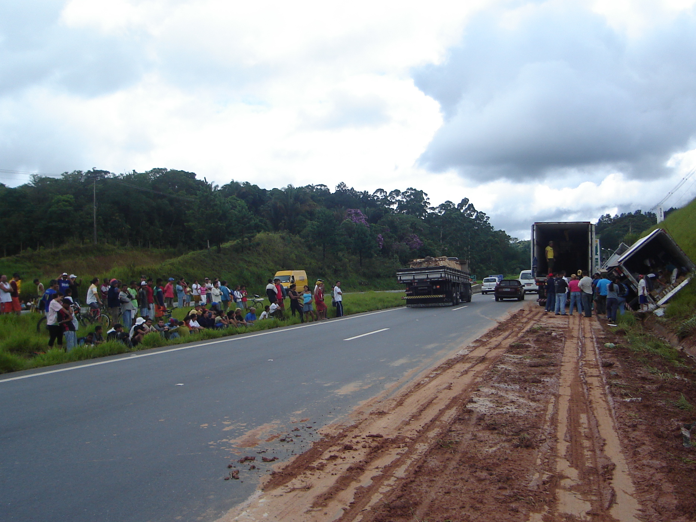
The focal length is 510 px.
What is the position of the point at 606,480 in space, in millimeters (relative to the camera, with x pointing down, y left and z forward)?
(1709, -2016, 3961)

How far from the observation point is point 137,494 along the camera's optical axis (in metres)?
3.91

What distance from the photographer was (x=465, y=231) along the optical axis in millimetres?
73084

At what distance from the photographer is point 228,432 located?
5.37 meters

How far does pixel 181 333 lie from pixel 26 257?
1410 inches

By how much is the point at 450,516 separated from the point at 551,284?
18088 mm

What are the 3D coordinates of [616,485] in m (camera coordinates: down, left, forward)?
(1.71, -2.04, 3.86)

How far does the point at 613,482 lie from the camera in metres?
3.93

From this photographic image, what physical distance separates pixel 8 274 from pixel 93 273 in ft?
19.2

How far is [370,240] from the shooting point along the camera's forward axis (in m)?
55.9

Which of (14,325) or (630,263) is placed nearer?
(14,325)

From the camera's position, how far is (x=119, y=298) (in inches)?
586

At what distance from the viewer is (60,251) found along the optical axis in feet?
140

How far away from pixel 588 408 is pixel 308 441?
3.33m

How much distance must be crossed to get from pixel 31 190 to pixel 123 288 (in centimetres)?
4358

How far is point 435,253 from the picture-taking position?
66.0 m

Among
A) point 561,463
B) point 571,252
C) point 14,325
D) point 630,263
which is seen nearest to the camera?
point 561,463

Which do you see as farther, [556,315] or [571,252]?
[571,252]

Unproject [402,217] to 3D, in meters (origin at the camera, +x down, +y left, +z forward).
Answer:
(-6.09, -7.60, 70.69)

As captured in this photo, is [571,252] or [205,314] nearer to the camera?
[205,314]

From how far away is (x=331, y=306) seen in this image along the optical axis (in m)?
24.0

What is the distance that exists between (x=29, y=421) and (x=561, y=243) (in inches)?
879

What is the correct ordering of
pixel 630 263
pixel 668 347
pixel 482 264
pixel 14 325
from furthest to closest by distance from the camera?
pixel 482 264, pixel 630 263, pixel 14 325, pixel 668 347
